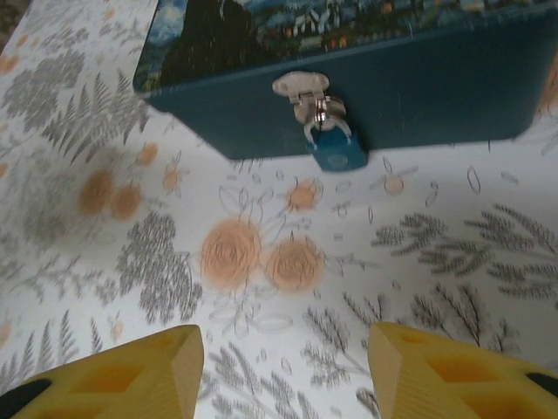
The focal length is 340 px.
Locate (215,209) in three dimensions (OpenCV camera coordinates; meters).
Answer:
(-0.041, 0.000, 0.213)

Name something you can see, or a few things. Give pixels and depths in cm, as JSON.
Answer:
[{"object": "starry-night box", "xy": [436, 87], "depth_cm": 12.6}, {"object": "table", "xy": [488, 263], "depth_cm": 14.0}]

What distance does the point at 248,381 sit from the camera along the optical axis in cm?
16.8

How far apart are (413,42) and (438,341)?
0.09m

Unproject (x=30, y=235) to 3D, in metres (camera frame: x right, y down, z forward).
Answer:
(-0.221, 0.023, 0.296)

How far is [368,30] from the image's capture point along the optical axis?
11.2 cm

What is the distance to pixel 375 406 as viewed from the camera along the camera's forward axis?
0.460 ft

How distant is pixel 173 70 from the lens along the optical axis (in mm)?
153

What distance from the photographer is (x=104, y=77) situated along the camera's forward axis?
0.33 m

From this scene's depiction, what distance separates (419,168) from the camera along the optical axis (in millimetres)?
166

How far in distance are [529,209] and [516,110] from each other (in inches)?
1.61

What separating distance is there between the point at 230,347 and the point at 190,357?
101 mm

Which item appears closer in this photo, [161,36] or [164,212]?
[161,36]

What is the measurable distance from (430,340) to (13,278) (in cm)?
33.6

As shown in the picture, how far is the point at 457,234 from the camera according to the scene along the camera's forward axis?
0.487 feet

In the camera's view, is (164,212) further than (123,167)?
No

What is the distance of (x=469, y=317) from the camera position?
0.448 feet

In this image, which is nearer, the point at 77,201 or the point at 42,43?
the point at 77,201
